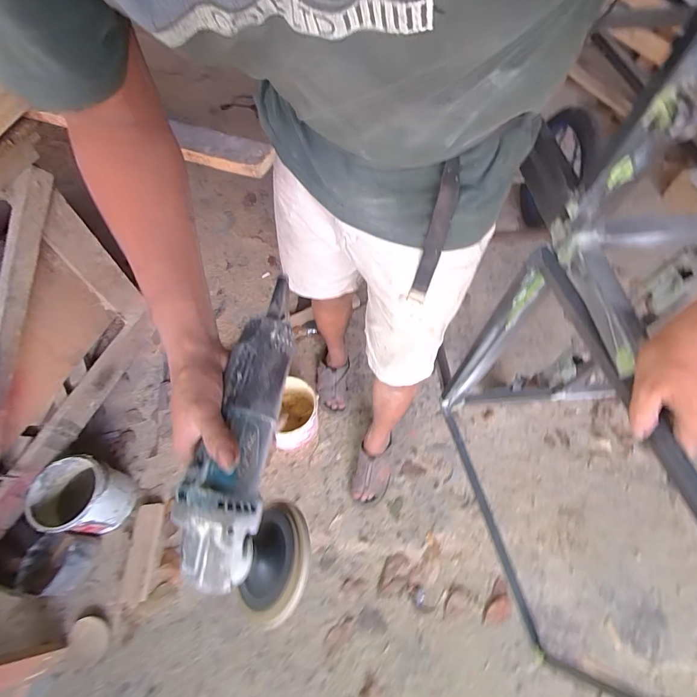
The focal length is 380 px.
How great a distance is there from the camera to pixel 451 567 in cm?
106.4

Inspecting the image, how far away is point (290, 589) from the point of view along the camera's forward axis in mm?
329

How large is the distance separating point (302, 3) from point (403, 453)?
1156 mm

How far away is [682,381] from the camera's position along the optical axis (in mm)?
340

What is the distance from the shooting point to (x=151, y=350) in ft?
4.669

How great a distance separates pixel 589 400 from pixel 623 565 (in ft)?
1.634

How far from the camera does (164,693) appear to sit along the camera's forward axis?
928 millimetres

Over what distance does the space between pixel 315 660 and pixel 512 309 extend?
997 millimetres

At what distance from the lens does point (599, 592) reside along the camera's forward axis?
3.357ft

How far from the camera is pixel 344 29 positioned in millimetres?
210

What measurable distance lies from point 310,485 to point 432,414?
0.471 m

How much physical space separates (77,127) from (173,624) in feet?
3.821

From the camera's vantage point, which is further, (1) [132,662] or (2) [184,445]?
(1) [132,662]

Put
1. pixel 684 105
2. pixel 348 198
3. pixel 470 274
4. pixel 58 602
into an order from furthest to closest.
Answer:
pixel 58 602 > pixel 470 274 > pixel 348 198 > pixel 684 105

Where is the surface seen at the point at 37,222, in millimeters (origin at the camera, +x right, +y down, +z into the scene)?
(-664, -268, 802)

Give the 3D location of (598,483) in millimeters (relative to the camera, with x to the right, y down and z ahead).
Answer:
(773, 417, 1164)

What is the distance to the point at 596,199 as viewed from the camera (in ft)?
1.320

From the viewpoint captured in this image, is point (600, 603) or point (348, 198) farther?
point (600, 603)

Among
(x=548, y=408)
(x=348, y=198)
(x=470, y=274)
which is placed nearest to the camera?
(x=348, y=198)

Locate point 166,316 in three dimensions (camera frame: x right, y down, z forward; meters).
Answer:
(-0.173, -0.031, 0.358)

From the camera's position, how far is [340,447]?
1238 millimetres

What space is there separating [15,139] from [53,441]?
0.787 meters

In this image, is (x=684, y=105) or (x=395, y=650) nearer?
(x=684, y=105)
